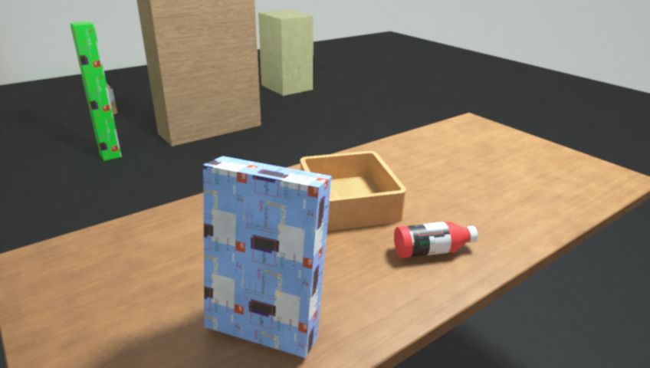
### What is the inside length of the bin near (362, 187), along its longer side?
About 18.2 cm.

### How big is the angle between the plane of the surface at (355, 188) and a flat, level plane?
About 0°.

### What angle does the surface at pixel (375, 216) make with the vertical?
About 0°.

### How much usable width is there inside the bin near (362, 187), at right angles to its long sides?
About 16.2 cm.

